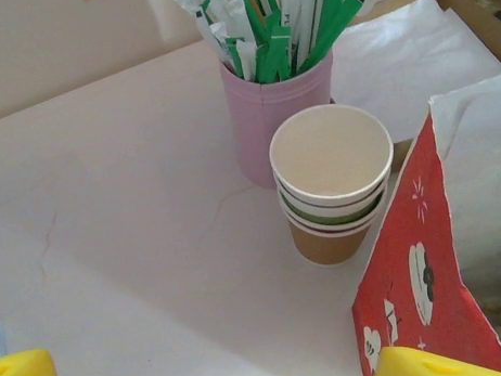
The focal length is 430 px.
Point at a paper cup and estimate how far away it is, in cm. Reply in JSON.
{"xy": [331, 153], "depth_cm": 31.8}
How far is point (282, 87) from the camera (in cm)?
35.7
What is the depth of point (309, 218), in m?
0.332
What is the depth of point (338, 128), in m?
0.329
